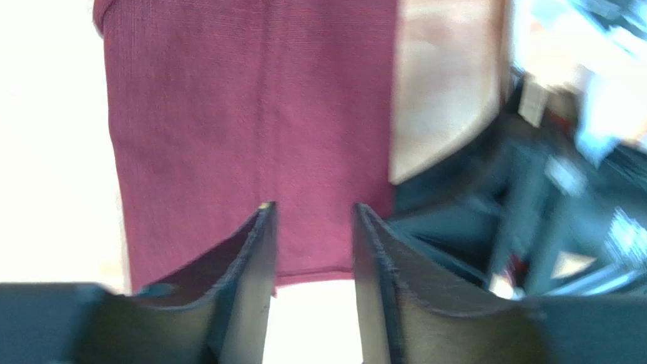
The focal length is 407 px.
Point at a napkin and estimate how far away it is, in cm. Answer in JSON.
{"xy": [249, 75], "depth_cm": 23.7}
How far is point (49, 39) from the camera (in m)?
0.197
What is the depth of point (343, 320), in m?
0.324
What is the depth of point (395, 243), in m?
0.107
